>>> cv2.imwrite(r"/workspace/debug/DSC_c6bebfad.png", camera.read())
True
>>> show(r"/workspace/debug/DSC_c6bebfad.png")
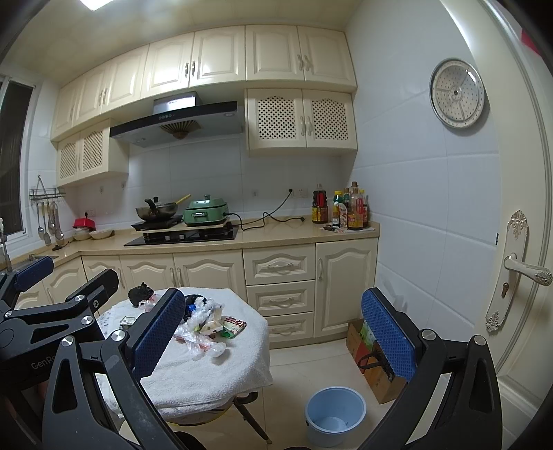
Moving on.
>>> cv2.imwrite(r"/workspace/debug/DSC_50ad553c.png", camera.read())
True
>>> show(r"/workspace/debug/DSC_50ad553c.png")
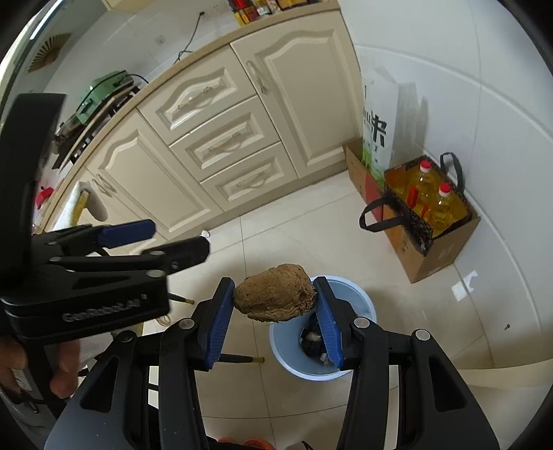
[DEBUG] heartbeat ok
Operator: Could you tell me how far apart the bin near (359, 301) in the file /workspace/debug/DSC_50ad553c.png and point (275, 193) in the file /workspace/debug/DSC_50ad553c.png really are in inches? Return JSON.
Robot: {"estimate_in": 28.1}
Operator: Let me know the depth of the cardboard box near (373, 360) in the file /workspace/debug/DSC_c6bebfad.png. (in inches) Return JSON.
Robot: {"estimate_in": 32.4}
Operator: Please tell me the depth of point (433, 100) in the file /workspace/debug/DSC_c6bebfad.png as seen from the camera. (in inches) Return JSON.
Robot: {"estimate_in": 21.7}
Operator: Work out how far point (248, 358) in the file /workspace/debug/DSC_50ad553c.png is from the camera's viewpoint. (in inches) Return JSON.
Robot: {"estimate_in": 23.9}
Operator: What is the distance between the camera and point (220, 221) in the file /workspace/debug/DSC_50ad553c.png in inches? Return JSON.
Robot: {"estimate_in": 44.3}
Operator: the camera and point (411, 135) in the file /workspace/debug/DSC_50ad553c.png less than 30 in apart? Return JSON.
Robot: {"estimate": true}
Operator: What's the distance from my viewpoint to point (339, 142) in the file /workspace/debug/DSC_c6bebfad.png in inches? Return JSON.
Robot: {"estimate_in": 52.2}
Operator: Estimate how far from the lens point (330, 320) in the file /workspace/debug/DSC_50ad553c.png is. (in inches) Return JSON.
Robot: {"estimate_in": 3.3}
